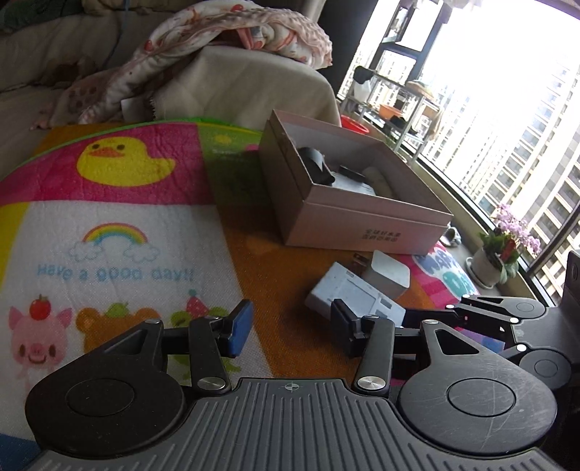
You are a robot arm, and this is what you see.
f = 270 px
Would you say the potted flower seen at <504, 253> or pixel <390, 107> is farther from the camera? pixel <390, 107>
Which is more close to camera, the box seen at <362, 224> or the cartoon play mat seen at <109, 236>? the cartoon play mat
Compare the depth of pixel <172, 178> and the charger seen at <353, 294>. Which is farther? pixel <172, 178>
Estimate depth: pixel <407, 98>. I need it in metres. 2.146 m
